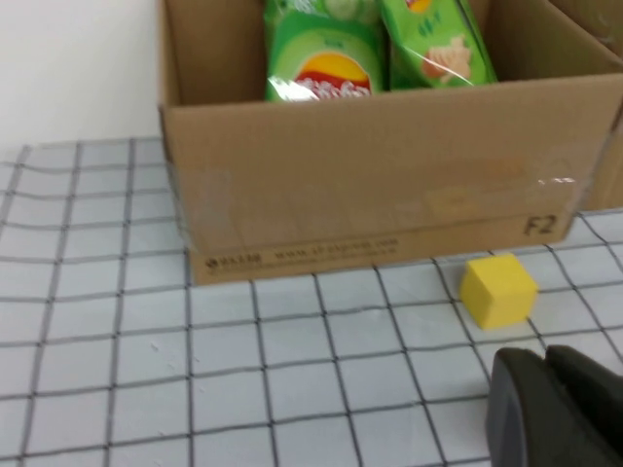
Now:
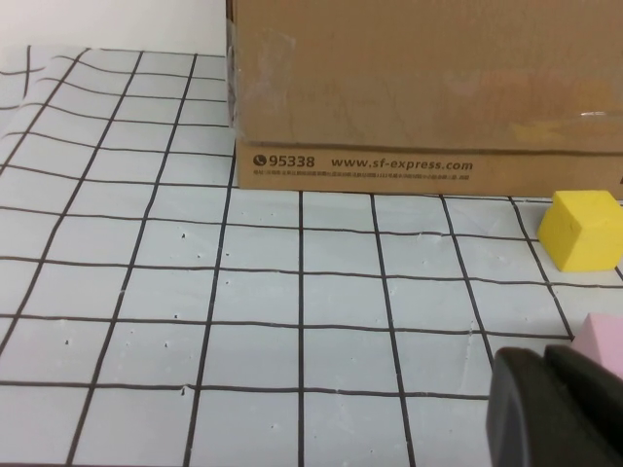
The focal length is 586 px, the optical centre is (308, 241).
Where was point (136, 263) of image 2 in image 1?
[117, 383]
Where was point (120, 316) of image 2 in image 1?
[113, 442]
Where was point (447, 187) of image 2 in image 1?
[379, 259]
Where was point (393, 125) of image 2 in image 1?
[326, 222]
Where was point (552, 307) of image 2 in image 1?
[477, 367]
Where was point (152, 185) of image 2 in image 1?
[115, 295]
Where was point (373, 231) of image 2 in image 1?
[320, 313]
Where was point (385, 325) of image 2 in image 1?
[342, 409]
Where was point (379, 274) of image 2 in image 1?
[331, 358]
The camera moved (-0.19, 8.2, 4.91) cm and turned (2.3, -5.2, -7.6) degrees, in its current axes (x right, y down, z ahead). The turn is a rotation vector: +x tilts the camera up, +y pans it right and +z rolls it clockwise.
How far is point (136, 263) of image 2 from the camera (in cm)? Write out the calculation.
Same point in image 1: (117, 383)
Lens distortion: small
Corrected for the turn = (117, 383) rotated by (-2.3, 5.2, 7.6) degrees = (154, 381)
Parallax in y = 381 - 263 = 118 px
Pixels from centre = 381 - 241 = 140 px
Depth = (focal length * move down - pixels from centre * move ahead) / parallax = (586 * 8.2 - 140 * 4.91) / 118 = (4805.2 - 687.4) / 118 = 4117.8 / 118 = 34.9 cm
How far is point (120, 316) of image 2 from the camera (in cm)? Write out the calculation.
Same point in image 1: (113, 442)
Lens distortion: small
Corrected for the turn = (113, 442) rotated by (-2.3, 5.2, 7.6) degrees = (142, 439)
Parallax in y = 439 - 316 = 123 px
Pixels from centre = 439 - 241 = 198 px
Depth = (focal length * move down - pixels from centre * move ahead) / parallax = (586 * 8.2 - 198 * 4.91) / 123 = (4805.2 - 972.18) / 123 = 3833.02 / 123 = 31.2 cm
